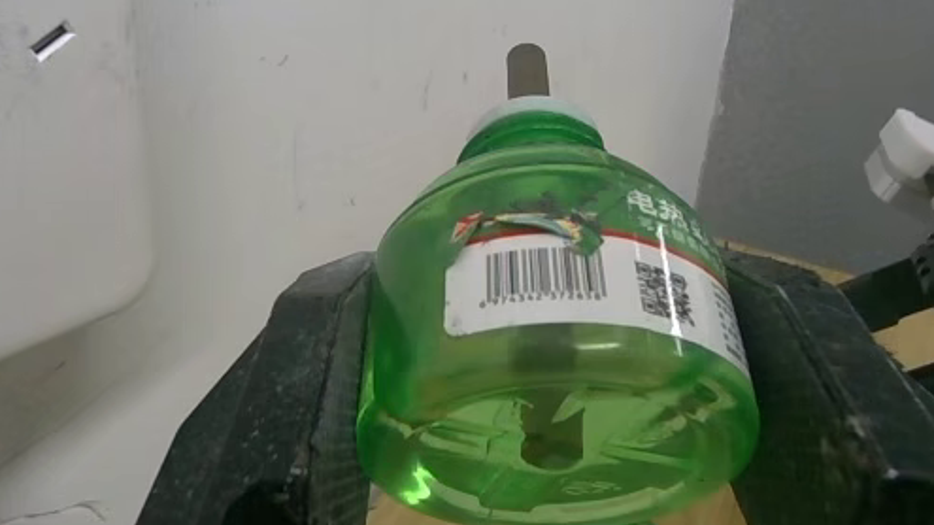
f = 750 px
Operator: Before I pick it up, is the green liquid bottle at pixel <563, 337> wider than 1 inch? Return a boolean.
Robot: True
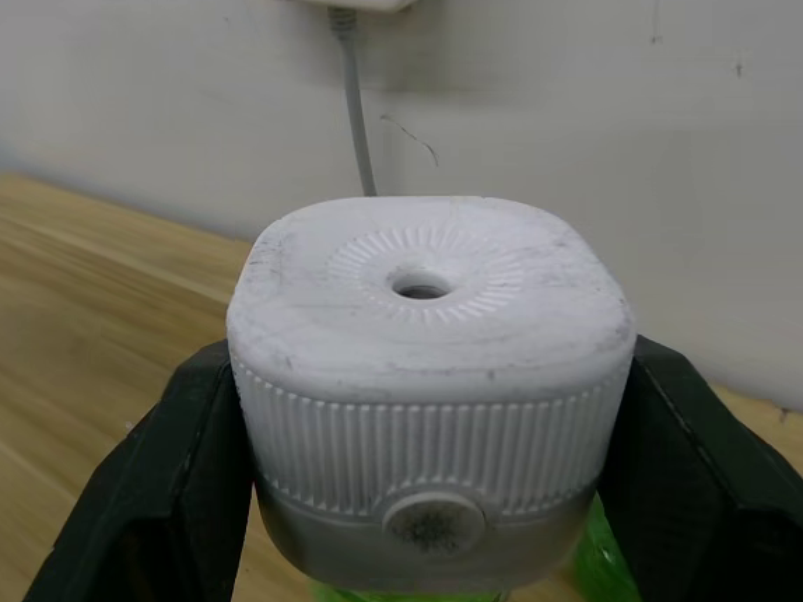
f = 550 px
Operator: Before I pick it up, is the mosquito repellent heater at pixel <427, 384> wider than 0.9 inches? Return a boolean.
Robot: True
